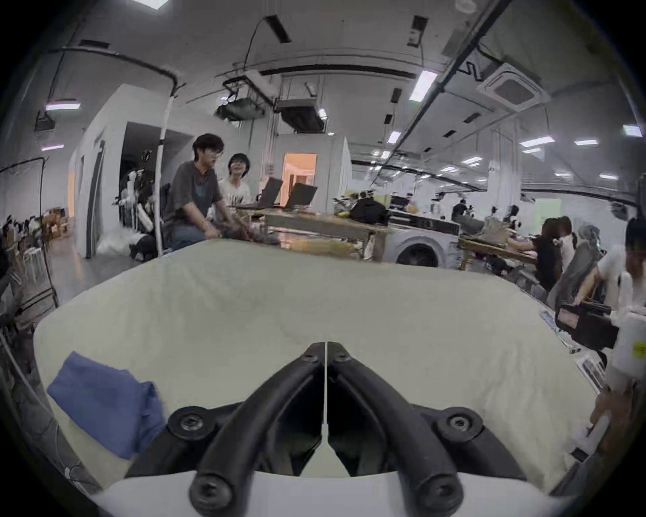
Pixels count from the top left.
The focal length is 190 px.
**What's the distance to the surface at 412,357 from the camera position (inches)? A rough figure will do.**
13in

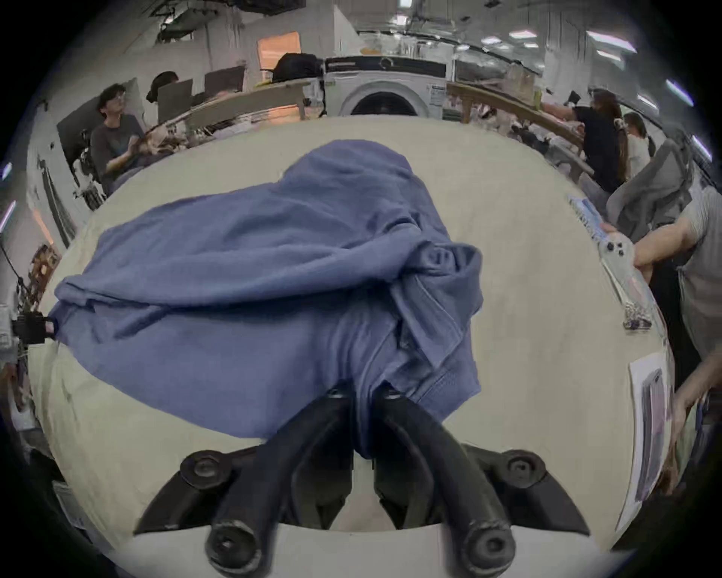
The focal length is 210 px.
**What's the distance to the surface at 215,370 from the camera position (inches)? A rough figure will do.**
4in

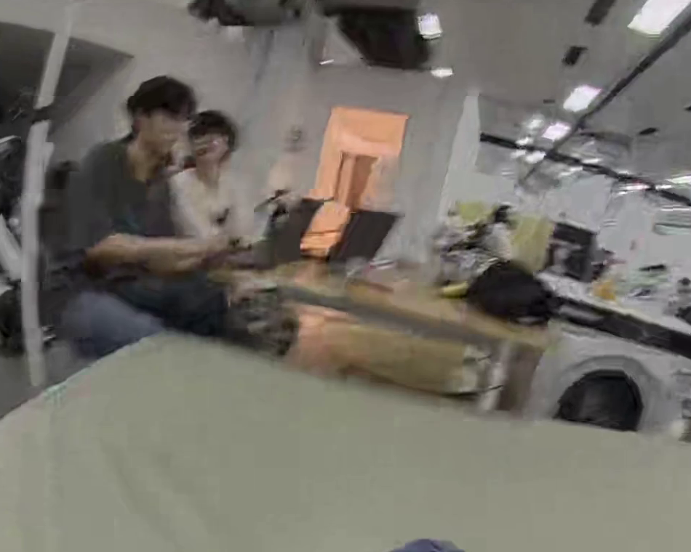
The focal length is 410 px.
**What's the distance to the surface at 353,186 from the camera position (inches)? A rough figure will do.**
246in

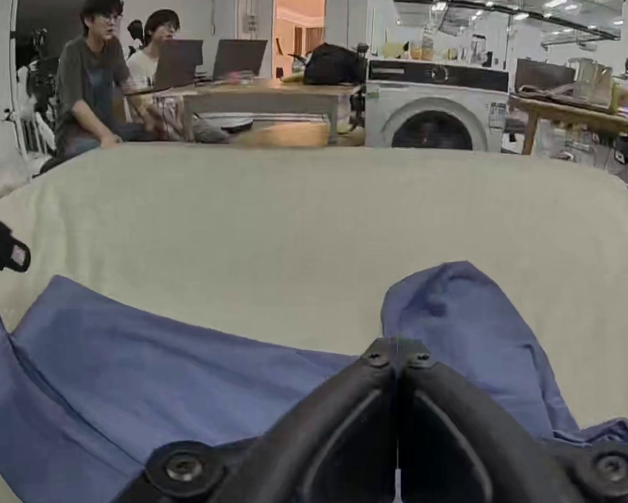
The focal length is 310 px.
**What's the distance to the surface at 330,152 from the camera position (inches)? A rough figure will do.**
34in

